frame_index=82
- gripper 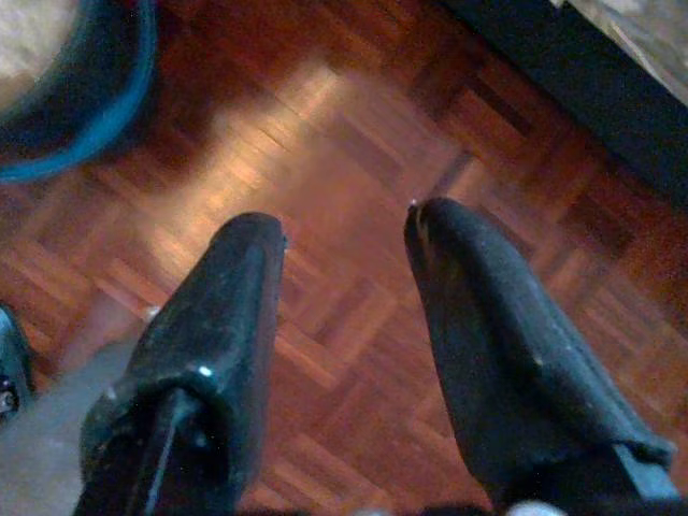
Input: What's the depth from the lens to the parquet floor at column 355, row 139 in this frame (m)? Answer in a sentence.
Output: I'd estimate 0.640m.
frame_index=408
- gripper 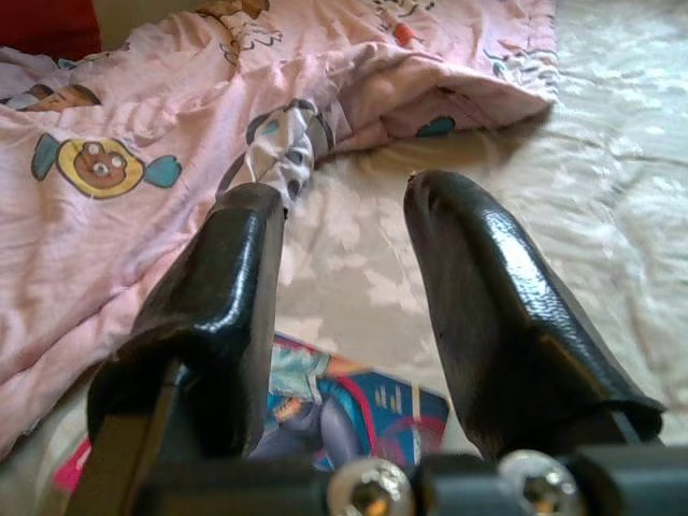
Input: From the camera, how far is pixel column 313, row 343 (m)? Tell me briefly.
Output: 0.324m.
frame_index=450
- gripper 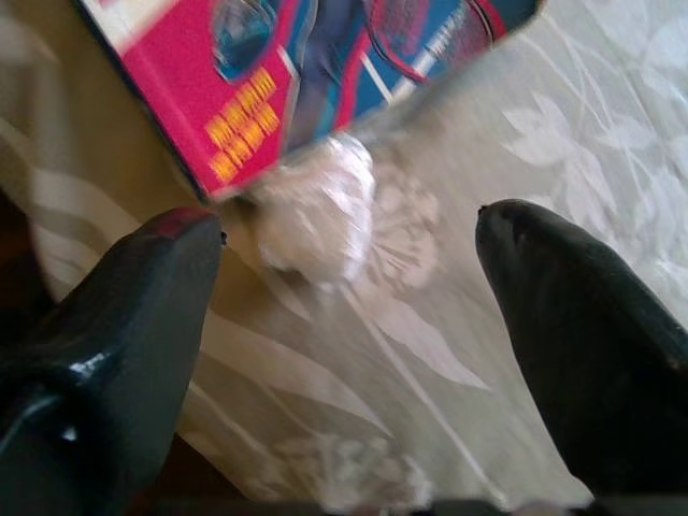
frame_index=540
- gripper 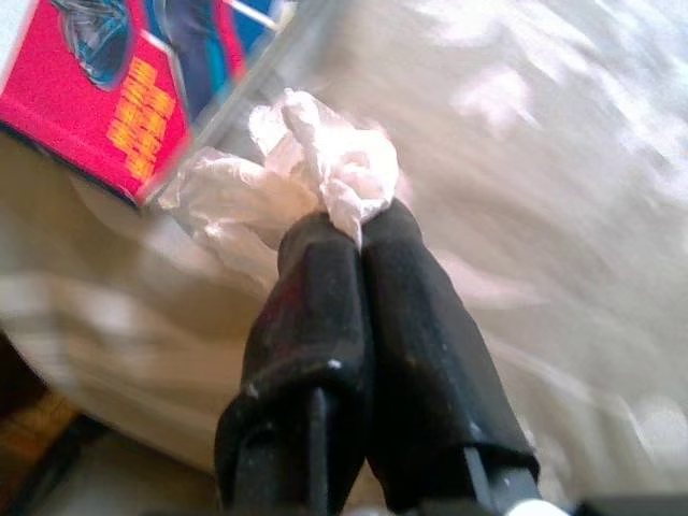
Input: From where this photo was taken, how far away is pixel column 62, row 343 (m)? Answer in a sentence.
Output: The camera is 0.150m from pixel column 62, row 343.
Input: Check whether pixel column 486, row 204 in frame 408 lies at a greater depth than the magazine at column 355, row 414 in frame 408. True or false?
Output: false
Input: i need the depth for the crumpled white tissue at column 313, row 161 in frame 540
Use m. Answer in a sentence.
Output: That's 0.100m.
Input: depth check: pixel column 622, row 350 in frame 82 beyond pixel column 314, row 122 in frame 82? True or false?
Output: true
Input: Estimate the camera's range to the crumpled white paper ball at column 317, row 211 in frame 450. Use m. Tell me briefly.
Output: About 0.132m from the camera.
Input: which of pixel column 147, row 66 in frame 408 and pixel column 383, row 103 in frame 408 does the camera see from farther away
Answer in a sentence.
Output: I'd go with pixel column 147, row 66 in frame 408.
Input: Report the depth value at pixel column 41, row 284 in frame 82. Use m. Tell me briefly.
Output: 0.598m or so.
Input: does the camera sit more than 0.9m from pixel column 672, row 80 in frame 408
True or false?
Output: false
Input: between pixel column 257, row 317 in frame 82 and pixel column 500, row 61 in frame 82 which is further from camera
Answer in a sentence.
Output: Pixel column 500, row 61 in frame 82 is more distant.
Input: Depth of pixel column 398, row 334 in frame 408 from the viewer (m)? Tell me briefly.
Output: 0.333m or so.
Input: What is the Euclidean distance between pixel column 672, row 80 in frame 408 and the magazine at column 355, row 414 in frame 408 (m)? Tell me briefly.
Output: Around 0.723m.
